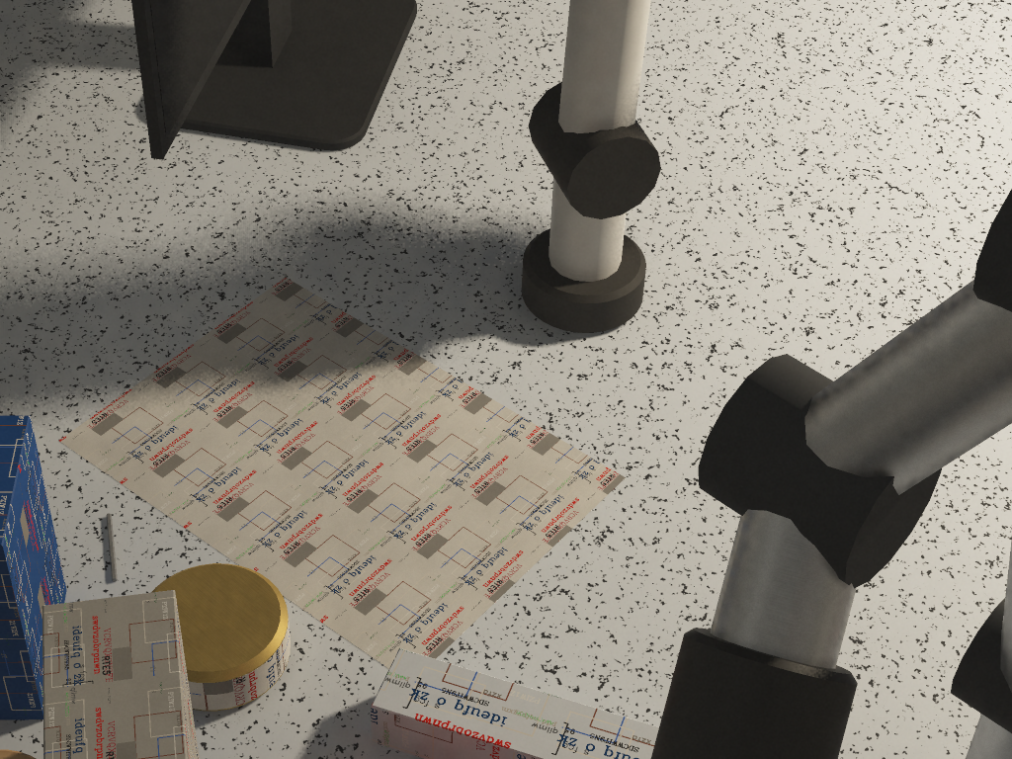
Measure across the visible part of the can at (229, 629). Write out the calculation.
Actual size: about 8.5 cm
Opposite edges: (207, 564), (253, 699)
Size in pixels = sqrt((253 - 207)^2 + (699 - 564)^2) = 143 px
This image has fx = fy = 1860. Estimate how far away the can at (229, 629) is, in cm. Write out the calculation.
Distance = focal length * actual size / size in pixels = 1860 * 8.5 / 143 = 110.6 cm
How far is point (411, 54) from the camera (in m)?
1.516
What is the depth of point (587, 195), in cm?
119.8
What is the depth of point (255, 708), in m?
1.052
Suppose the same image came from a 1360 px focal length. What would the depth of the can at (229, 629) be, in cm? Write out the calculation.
Distance = focal length * actual size / size in pixels = 1360 * 8.5 / 143 = 80.8 cm
